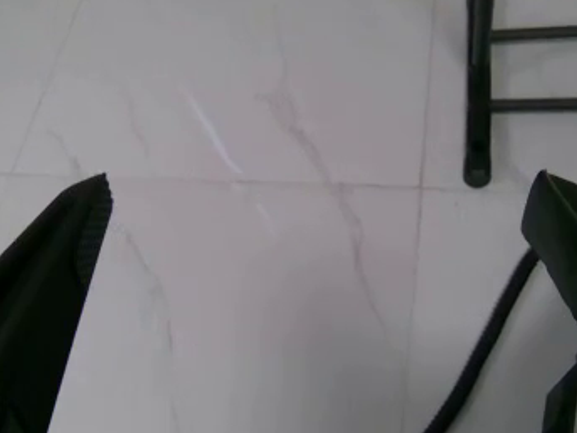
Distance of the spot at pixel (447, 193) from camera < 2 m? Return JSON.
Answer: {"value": true}
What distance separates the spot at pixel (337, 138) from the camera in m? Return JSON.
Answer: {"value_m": 0.924}
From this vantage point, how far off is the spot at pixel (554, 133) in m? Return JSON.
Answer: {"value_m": 0.840}
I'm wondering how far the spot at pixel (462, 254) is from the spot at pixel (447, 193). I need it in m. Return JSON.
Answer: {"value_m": 0.098}
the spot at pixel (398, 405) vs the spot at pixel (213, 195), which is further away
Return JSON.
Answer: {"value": "spot at pixel (213, 195)"}
